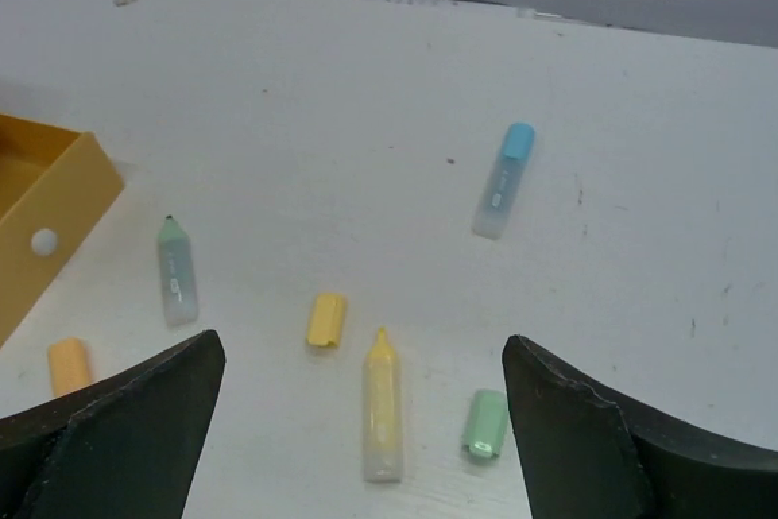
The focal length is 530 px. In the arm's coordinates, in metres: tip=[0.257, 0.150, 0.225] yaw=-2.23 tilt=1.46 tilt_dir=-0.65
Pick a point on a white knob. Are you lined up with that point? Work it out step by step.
White knob: pixel (46, 240)
Spot straight below the gripper: (406, 498)
Gap right in the image ≈ -0.273 m
Gap up in the image ≈ 0.183 m
Image right, in the arm's axes = (cos(yaw), sin(yaw)) = (cos(-2.23), sin(-2.23)) = (-0.612, -0.790)
Image up, in the arm's axes = (-sin(yaw), cos(yaw)) = (0.790, -0.612)
Move = gap right · image right + gap up · image up = -0.273 · (-0.612, -0.790) + 0.183 · (0.790, -0.612) = (0.312, 0.104) m
Target = tip + move = (0.257, 0.150) + (0.312, 0.104) = (0.569, 0.254) m
Distance to move = √(0.312² + 0.104²) = 0.329 m
Lined up (within 0.02 m)? 0.329 ≥ 0.02, so no
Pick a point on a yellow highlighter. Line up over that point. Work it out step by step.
Yellow highlighter: pixel (384, 442)
Spot straight below the gripper: (406, 498)
Gap right in the image ≈ -0.012 m
Gap up in the image ≈ 0.034 m
Image right, in the arm's axes = (cos(yaw), sin(yaw)) = (cos(-2.23), sin(-2.23)) = (-0.612, -0.790)
Image up, in the arm's axes = (-sin(yaw), cos(yaw)) = (0.790, -0.612)
Move = gap right · image right + gap up · image up = -0.012 · (-0.612, -0.790) + 0.034 · (0.790, -0.612) = (0.034, -0.011) m
Target = tip + move = (0.257, 0.150) + (0.034, -0.011) = (0.291, 0.139) m
Distance to move = √(0.034² + (-0.011)²) = 0.036 m
Lined up before moving (within 0.02 m)? 0.036 ≥ 0.02, so no
